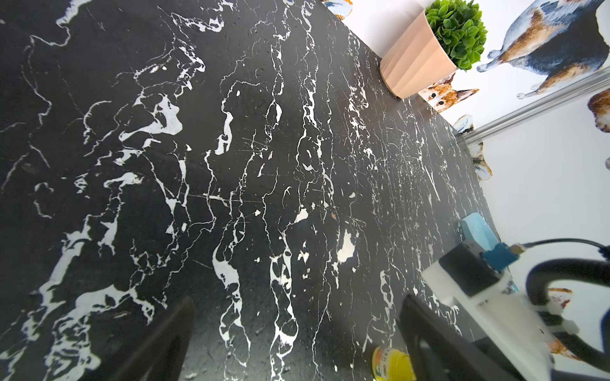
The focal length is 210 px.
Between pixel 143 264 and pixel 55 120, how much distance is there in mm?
113

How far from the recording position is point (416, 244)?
0.360 meters

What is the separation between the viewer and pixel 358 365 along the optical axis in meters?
0.220

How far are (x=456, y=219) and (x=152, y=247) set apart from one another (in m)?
0.578

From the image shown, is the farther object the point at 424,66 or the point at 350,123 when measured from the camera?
the point at 424,66

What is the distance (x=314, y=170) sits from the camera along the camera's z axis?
0.277 meters

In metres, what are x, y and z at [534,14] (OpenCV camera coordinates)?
(0.535, -0.362, 0.482)

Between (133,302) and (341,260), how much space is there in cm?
19.7

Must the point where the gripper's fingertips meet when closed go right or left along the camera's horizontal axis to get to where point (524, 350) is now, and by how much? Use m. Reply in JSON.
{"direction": "right", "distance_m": 0.149}

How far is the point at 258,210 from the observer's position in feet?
0.700

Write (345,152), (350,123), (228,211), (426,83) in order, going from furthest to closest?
(426,83) → (350,123) → (345,152) → (228,211)

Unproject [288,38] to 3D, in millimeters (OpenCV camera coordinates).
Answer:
(-17, -222, 344)

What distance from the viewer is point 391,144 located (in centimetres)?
42.8

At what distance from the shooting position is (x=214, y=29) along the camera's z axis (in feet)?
0.858

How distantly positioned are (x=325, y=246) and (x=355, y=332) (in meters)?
0.090

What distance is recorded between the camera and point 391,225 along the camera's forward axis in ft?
1.103

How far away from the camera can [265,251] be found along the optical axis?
8.02 inches

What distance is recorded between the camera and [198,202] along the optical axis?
7.25 inches

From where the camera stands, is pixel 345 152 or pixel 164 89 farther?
pixel 345 152

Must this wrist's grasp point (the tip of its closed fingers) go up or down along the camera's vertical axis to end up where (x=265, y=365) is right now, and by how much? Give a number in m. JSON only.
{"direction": "down", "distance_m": 0.086}

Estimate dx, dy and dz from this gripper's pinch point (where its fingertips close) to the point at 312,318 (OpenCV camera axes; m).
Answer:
(0.013, 0.071, 0.113)

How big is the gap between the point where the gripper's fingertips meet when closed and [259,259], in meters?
0.110

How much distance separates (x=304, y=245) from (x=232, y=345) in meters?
0.104

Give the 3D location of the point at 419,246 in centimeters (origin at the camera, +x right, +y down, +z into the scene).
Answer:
(20.5, 9.7, 36.1)

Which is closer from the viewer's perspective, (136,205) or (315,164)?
(136,205)

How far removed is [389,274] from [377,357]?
97 millimetres

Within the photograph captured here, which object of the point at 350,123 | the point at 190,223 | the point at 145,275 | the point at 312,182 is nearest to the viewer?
the point at 145,275
